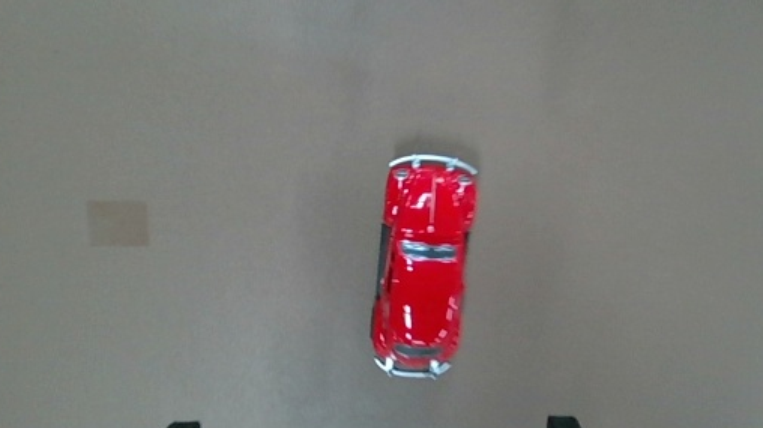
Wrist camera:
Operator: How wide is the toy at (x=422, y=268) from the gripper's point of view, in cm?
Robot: I'd put it at 4.1 cm.
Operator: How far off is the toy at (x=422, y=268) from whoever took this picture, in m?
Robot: Depth: 0.276 m.
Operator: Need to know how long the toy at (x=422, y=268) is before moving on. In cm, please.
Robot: Approximately 11.5 cm.
